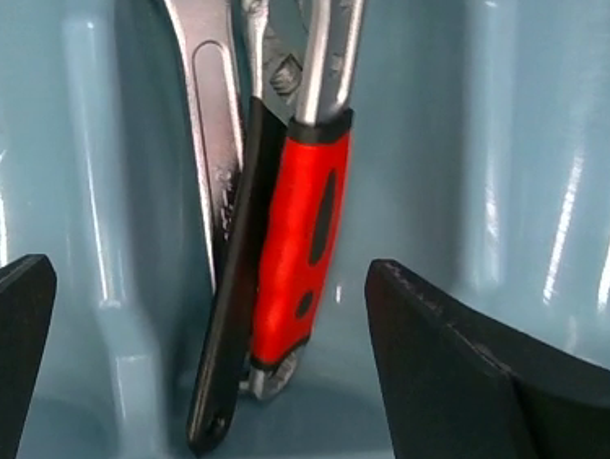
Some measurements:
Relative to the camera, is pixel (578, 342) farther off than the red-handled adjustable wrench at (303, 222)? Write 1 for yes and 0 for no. 1
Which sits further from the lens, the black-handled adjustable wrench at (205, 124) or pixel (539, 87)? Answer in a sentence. Of pixel (539, 87) and the black-handled adjustable wrench at (205, 124), the one farther from the camera is pixel (539, 87).
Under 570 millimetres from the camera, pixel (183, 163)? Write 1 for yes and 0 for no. 1
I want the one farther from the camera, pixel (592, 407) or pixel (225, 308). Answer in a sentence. Ranking pixel (592, 407) and pixel (225, 308) by depth, the farther comes out as pixel (225, 308).
